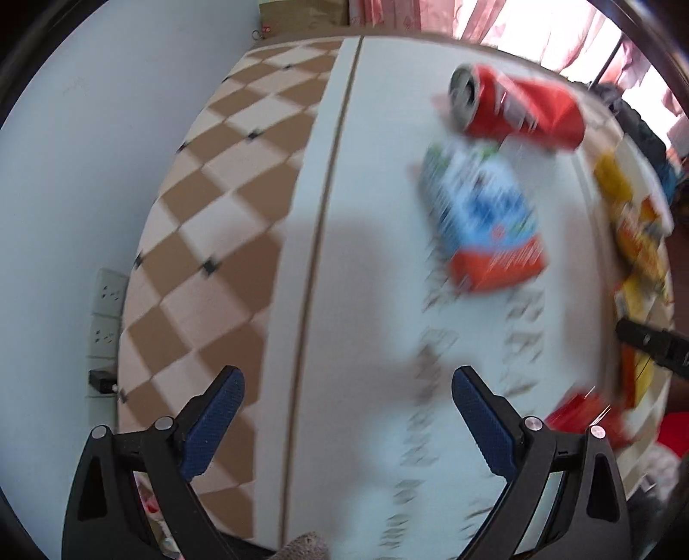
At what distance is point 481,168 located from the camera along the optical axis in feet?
0.440

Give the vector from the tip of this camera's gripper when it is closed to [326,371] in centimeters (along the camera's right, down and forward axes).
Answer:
(-1.0, 1.2, 2.0)

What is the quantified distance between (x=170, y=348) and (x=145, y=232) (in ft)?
0.370

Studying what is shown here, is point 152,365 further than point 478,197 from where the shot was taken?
Yes

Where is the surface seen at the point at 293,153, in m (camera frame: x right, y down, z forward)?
(-0.039, -0.106, 0.180)

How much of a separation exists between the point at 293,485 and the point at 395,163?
0.230 meters

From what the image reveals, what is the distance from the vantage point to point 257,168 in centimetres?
18.2

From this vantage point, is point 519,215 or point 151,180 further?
point 151,180

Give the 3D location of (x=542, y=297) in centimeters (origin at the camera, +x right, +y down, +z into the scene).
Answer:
(12.7, 0.4, 13.6)

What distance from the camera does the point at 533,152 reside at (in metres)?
0.157

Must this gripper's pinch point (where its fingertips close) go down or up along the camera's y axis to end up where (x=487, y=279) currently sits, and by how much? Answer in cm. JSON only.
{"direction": "up", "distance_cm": 4.1}

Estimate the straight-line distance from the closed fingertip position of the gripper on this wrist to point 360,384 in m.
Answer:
0.027

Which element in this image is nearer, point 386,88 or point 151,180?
point 386,88

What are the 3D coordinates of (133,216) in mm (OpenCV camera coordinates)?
(-432, -156, 400)

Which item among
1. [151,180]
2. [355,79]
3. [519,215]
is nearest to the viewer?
[519,215]

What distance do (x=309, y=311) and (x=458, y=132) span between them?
0.177m

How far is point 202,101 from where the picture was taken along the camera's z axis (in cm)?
47.9

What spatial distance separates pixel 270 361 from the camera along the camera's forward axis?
15.8 cm

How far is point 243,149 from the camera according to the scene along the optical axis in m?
0.188

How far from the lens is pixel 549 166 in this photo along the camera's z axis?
0.153m

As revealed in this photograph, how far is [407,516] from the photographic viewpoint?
0.422ft

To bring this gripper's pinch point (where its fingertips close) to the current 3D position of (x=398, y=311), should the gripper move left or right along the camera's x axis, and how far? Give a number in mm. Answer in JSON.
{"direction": "right", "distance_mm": 32}

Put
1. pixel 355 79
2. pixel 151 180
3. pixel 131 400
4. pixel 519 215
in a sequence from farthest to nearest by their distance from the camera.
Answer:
pixel 151 180, pixel 355 79, pixel 131 400, pixel 519 215

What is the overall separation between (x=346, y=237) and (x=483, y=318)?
0.097 m

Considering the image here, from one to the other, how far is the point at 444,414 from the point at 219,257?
184mm

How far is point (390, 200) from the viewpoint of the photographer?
16.3 centimetres

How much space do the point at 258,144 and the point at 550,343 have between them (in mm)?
262
